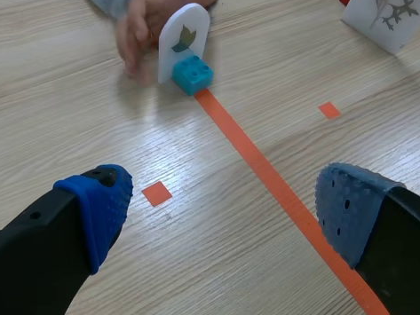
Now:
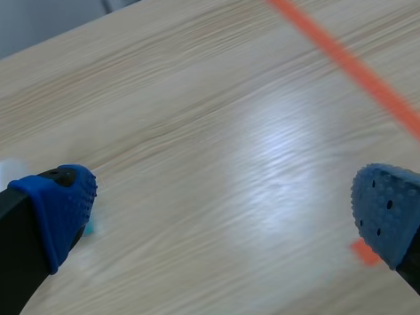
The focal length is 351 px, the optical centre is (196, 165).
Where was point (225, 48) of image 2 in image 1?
[68, 29]
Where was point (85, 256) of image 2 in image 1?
out of view
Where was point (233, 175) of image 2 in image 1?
[58, 135]
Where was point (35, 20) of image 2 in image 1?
out of view
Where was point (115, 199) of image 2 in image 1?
out of view
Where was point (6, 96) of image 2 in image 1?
out of view
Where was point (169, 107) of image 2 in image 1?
[6, 75]
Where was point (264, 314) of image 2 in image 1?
hidden
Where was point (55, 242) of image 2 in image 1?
on the gripper
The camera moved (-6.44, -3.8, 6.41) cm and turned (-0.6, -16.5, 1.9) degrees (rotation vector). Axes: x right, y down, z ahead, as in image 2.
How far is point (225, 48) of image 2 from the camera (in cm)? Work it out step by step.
In image 1: (68, 29)
Lens distortion: small
Corrected for the turn = (68, 29) rotated by (0.6, 16.5, -1.9) degrees = (170, 36)
Disparity in x = 170 - 225 = -55 px
Pixels from centre = 170 - 196 = -26 px
Depth = (focal length × move right - pixels from centre × move ahead) / disparity = (351 × (-6.44) - (-26) × 6.41) / (-55) = (-2260.44 - (-166.66)) / (-55) = -2093.78 / (-55) = 38.1 cm
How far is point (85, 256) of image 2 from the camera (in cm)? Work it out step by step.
In image 1: out of view, so can't triangulate
Depth ≈ 28.0 cm
